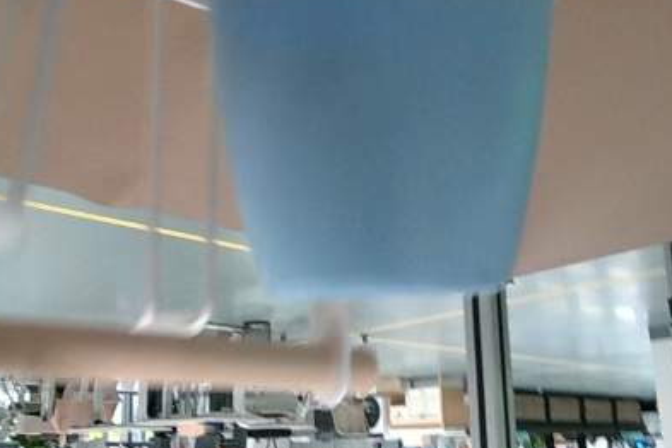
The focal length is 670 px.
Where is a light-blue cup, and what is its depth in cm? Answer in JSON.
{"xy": [380, 26], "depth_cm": 17.1}
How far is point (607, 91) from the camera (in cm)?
36.8
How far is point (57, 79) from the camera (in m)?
0.347
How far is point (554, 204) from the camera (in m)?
0.549
